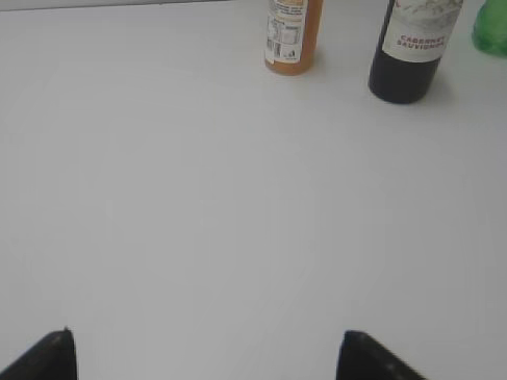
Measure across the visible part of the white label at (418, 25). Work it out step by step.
Real span ≈ 4.8 cm
Edge pixels: (391, 16), (449, 36)
Span in the image = √((449 − 391)² + (36 − 16)²) = 61 px
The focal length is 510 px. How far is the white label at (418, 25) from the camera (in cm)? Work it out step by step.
Distance = focal length × real span ÷ span in the image = 510 × 4.8 ÷ 61 = 40.1 cm
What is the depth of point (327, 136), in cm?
45.3
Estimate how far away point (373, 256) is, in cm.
37.0
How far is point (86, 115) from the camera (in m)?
0.475
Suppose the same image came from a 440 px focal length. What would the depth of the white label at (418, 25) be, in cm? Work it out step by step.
Distance = focal length × real span ÷ span in the image = 440 × 4.8 ÷ 61 = 34.6 cm
